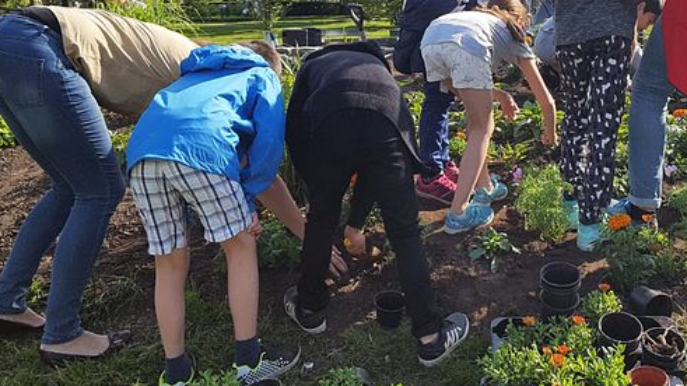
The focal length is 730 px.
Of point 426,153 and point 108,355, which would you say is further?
point 426,153

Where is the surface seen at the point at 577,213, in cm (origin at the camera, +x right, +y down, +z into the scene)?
(116, 10, 370)

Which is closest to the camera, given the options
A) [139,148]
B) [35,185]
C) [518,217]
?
[139,148]

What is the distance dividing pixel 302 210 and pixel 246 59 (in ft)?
4.85

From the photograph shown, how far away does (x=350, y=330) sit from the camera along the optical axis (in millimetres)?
3151

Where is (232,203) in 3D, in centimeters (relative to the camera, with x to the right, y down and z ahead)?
(-40, 4, 260)

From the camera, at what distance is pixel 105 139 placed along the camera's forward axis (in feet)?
9.63

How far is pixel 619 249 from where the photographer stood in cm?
320

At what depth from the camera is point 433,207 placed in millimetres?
4029

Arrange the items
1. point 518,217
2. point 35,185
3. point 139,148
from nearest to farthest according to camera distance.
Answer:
point 139,148 → point 518,217 → point 35,185

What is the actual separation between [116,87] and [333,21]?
73.8 ft

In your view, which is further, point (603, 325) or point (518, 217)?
point (518, 217)

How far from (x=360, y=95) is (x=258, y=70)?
1.32 ft

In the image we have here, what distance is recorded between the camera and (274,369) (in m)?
2.86

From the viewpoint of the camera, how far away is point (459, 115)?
5.26m

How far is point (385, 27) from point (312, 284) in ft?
56.4

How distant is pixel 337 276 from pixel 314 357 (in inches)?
20.1

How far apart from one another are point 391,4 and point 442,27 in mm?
9097

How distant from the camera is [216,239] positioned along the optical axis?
2.60 meters

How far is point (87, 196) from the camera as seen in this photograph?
2.95 meters

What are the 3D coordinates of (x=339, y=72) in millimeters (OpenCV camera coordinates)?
(-17, -473, 2850)

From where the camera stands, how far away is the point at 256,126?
270 cm
